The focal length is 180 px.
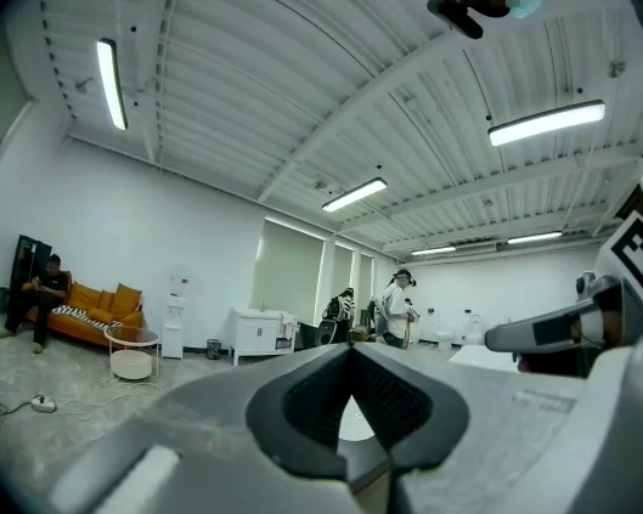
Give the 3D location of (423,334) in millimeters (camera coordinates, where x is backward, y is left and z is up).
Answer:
(-4601, -2903, -2301)

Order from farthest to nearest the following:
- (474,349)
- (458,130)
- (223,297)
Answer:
(223,297) → (474,349) → (458,130)

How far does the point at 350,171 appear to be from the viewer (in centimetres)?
232.5

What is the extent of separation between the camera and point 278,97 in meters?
1.378

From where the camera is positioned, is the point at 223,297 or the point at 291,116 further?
the point at 223,297

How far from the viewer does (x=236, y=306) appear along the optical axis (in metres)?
2.918

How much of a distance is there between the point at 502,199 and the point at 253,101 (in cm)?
367.0

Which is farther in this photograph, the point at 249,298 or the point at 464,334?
the point at 464,334

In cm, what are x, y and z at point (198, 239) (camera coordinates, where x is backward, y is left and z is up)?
(-265.4, 193.8, 25.3)

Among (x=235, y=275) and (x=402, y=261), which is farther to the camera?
(x=402, y=261)

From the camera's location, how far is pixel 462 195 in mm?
1989

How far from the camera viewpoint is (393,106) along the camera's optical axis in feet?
4.173

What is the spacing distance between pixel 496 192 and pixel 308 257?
11.962ft

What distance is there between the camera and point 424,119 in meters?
1.301

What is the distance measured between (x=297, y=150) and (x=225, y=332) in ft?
9.455

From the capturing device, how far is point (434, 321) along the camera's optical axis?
4421 millimetres

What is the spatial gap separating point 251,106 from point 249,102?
0.044m

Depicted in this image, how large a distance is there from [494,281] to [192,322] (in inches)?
246.11

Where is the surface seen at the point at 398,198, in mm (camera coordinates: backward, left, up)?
(-2753, -1246, 965)

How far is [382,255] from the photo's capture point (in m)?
5.232

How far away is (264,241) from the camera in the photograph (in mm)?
3373

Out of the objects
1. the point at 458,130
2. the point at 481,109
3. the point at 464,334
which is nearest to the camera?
the point at 481,109

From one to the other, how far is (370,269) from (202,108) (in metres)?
4.893
